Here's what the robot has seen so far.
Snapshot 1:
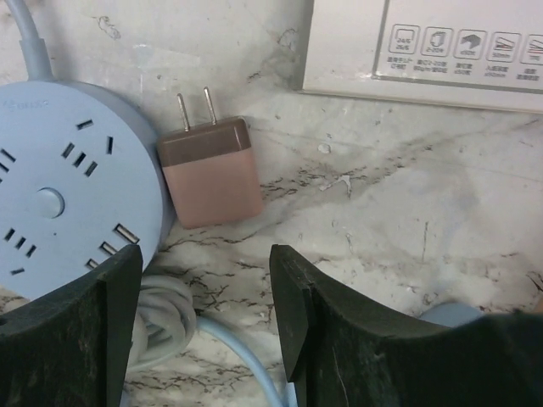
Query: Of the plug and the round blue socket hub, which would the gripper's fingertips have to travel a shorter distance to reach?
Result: the plug
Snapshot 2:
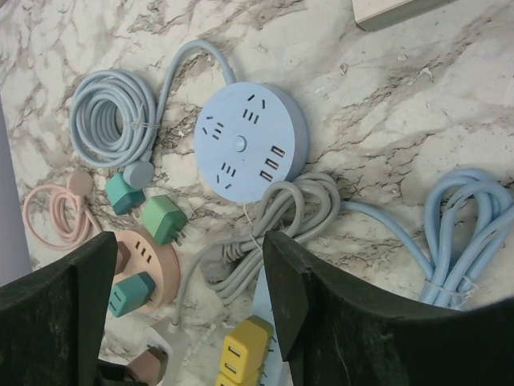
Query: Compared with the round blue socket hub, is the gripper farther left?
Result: yes
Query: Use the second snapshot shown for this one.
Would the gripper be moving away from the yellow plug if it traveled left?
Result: yes
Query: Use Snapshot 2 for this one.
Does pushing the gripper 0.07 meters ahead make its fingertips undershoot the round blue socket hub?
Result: yes
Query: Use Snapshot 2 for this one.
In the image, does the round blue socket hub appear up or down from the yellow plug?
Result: up
